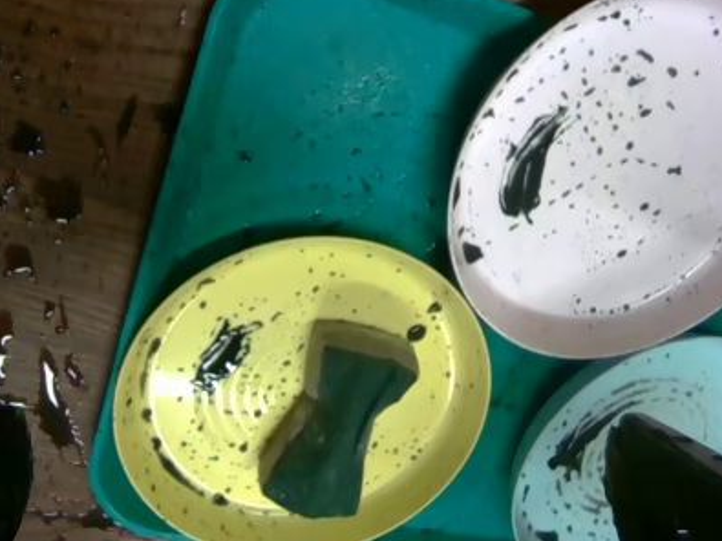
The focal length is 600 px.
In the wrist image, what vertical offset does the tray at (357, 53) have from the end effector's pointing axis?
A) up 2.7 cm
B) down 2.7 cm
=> A
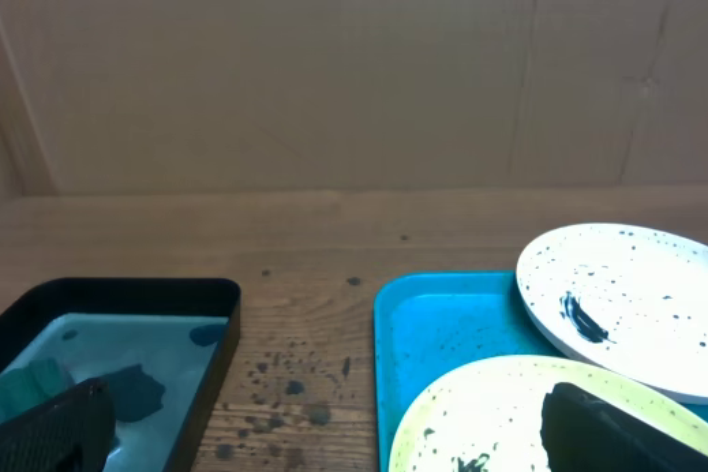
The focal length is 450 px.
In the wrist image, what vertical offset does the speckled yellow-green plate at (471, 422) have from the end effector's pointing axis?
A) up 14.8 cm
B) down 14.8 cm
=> B
